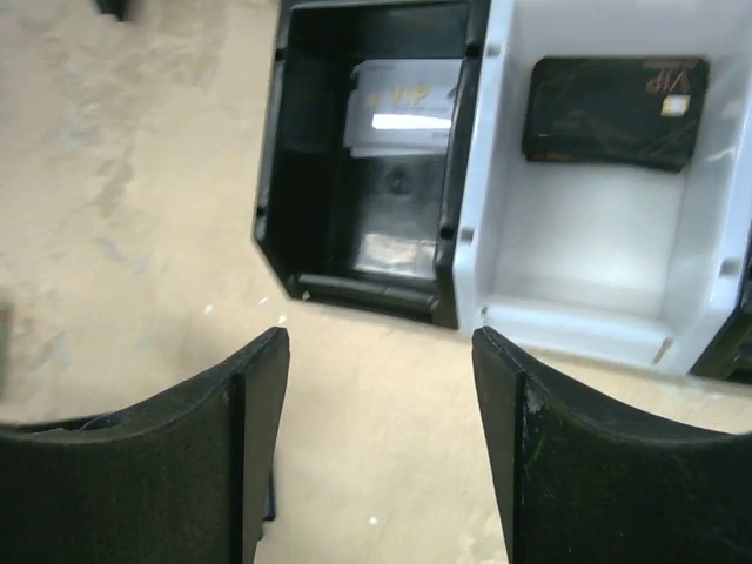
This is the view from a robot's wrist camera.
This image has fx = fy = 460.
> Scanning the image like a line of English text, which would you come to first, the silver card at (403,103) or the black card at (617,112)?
the silver card
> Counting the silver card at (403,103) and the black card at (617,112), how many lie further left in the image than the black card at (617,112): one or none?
one
